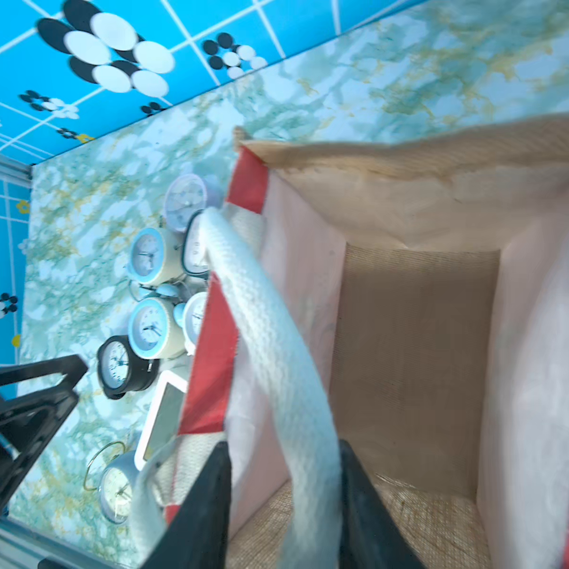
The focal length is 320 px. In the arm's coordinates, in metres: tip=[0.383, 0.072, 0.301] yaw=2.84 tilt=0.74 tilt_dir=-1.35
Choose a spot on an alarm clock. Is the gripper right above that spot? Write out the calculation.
Alarm clock: at (128, 372)
Going straight down, the gripper lands at: (377, 369)
Error right in the image ≈ -0.337 m
Error up in the image ≈ -0.018 m
Image right, in the arm's axes = (cos(yaw), sin(yaw)) = (cos(2.84), sin(2.84)) = (-0.955, 0.297)
Image up, in the arm's axes = (-sin(yaw), cos(yaw)) = (-0.297, -0.955)
Move = error right × image right + error up × image up = -0.337 × (-0.955, 0.297) + (-0.018) × (-0.297, -0.955) = (0.327, -0.083) m
New position = tip + move = (0.383, 0.072) + (0.327, -0.083) = (0.710, -0.011) m
Distance to move = √(0.327² + (-0.083)²) = 0.337 m
Lined up (within 0.02 m)? 0.337 ≥ 0.02, so no
